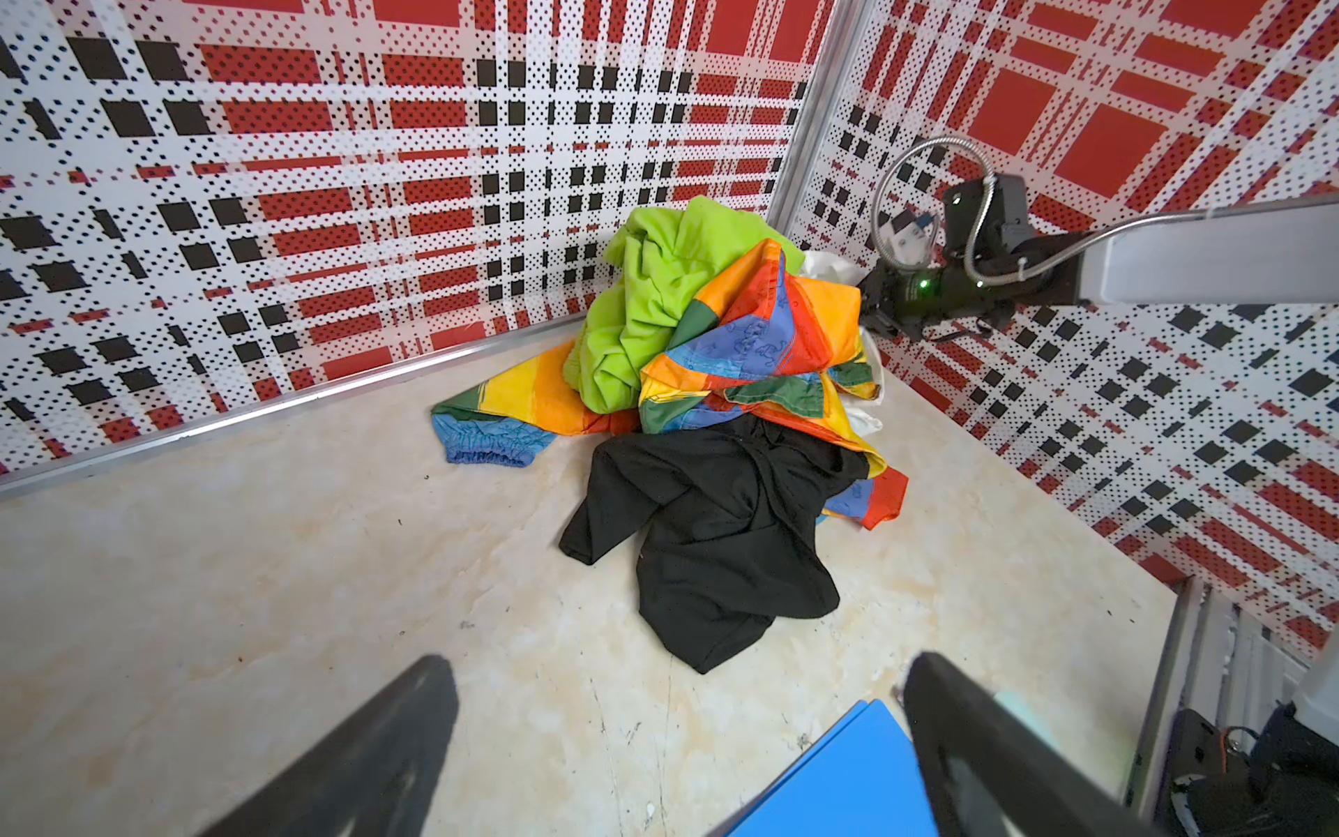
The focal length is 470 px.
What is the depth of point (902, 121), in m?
0.656
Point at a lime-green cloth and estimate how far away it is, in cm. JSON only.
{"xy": [671, 248], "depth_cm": 51.8}
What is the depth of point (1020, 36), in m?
0.536
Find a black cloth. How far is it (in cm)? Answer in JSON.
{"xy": [732, 486], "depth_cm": 42.2}
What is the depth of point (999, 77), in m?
0.561
